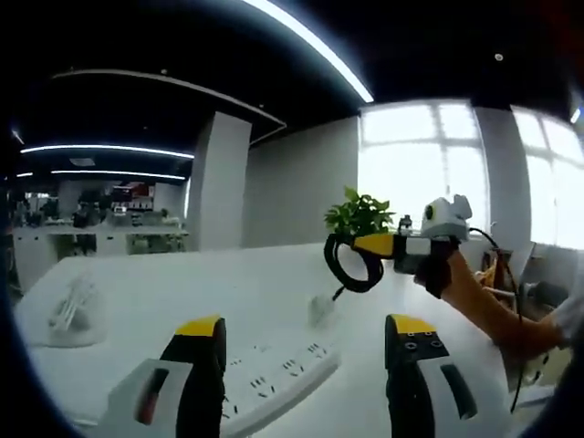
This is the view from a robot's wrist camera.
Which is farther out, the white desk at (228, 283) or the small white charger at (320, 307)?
the white desk
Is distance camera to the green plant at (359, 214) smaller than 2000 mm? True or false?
true
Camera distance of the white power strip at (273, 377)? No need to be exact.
153 mm
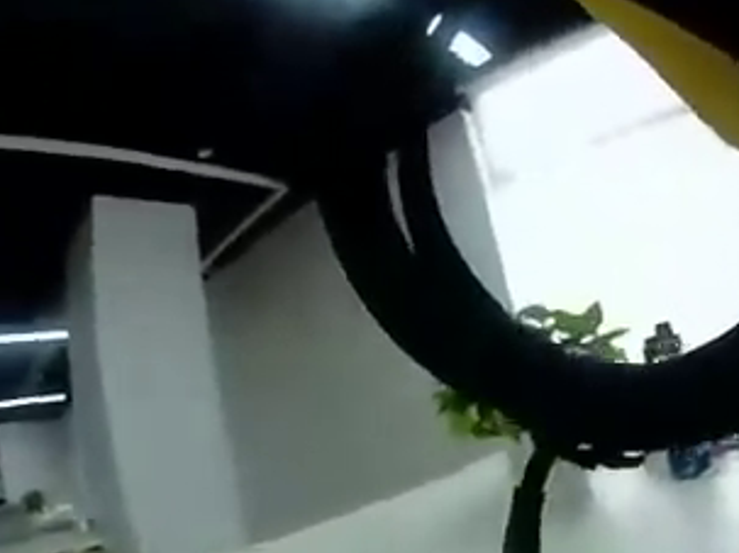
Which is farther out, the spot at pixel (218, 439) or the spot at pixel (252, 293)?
the spot at pixel (252, 293)
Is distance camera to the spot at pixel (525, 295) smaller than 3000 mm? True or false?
true
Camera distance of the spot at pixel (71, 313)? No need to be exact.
3082 mm
